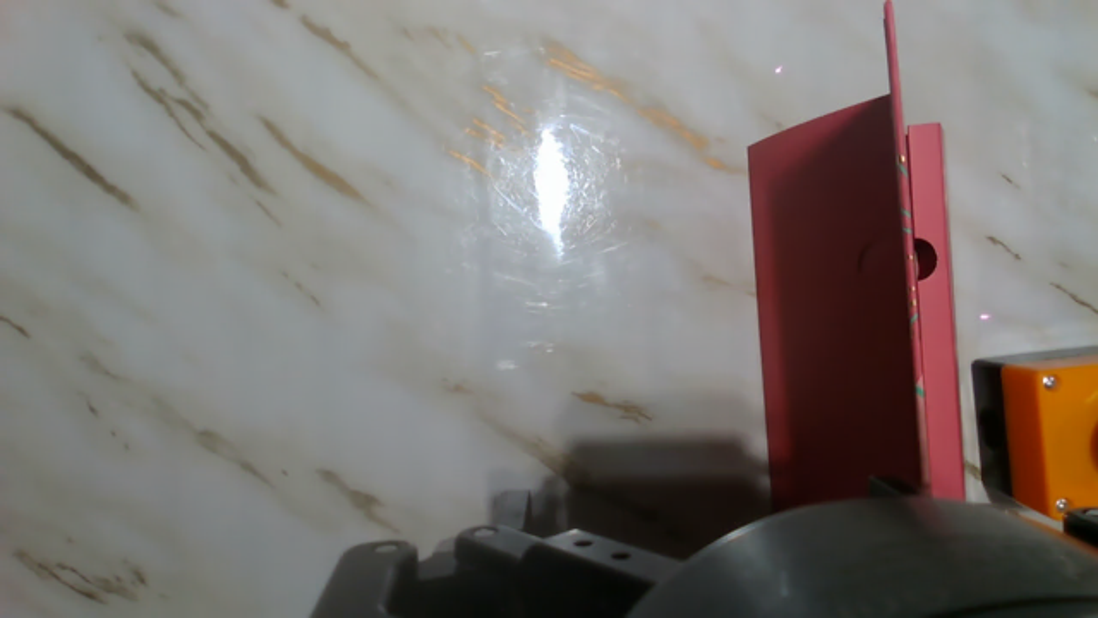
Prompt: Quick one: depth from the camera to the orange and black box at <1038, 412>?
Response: about 37 centimetres

